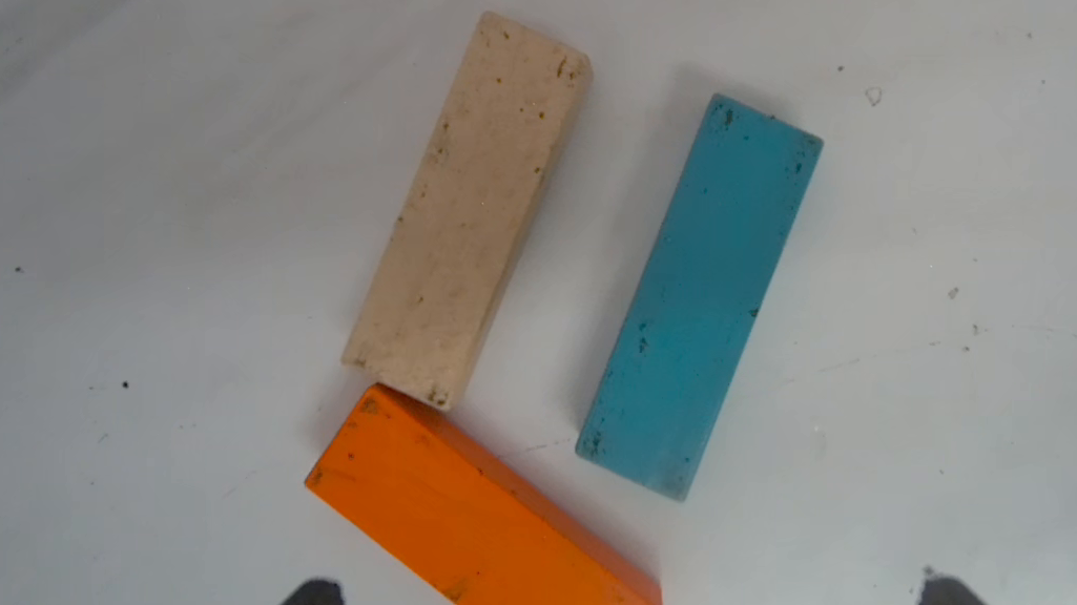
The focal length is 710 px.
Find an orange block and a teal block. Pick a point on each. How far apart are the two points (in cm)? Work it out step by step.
Orange block: at (487, 546), depth ≈ 17.2 cm
Teal block: at (697, 299), depth ≈ 17.2 cm
Gap across the image ≈ 7.6 cm
Depth gap = 17.2 - 17.2 = 0.0 cm
Distance = √(gap across the image² + depth gap²) = √(7.6² + 0.0²) = 7.6 cm
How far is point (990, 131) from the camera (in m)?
0.184
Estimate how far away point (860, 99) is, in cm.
18.5
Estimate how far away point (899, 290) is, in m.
0.184
